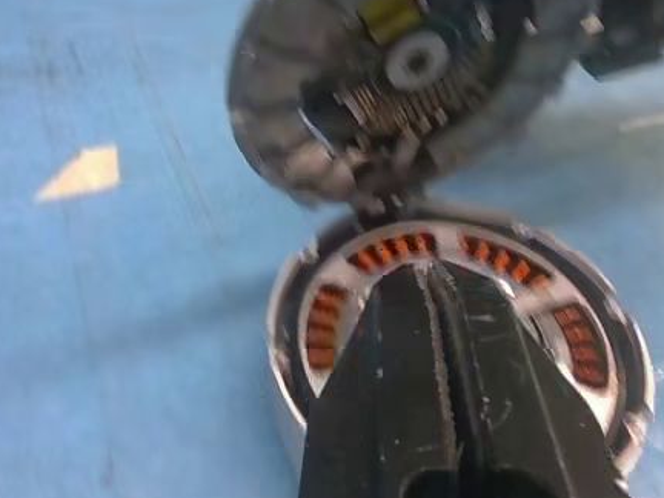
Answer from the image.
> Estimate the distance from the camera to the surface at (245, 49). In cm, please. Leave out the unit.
11.9
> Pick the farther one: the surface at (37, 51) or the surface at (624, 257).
surface at (37, 51)
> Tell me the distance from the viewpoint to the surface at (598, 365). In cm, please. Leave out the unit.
14.9
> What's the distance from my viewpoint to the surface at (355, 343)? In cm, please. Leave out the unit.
7.6
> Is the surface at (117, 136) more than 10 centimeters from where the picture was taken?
yep
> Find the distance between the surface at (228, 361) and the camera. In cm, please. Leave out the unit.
17.6
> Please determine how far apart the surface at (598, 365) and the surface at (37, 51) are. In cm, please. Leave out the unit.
26.3
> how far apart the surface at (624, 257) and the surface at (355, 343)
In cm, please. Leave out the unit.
18.5
